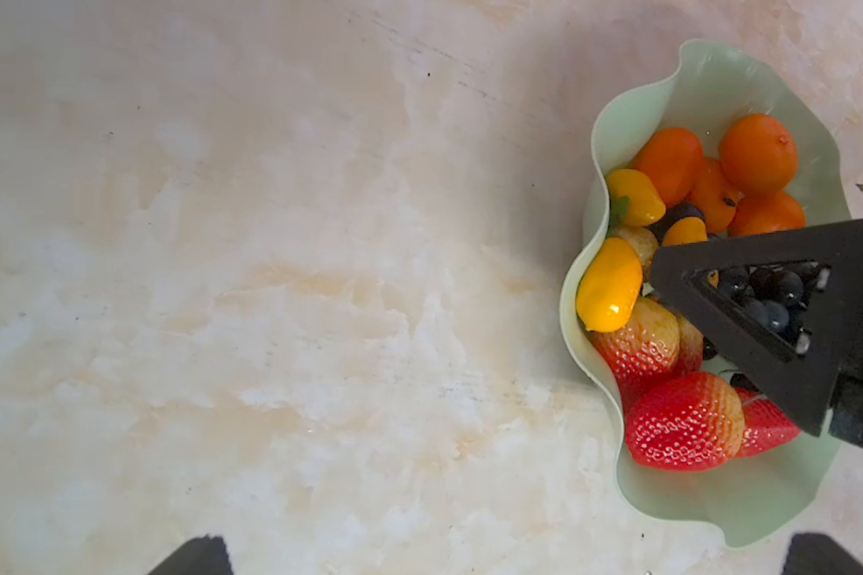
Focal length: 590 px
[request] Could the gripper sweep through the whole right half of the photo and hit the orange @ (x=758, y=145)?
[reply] yes
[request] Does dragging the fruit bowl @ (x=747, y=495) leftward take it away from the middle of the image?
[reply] no
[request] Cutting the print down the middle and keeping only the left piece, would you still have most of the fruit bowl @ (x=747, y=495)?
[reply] no
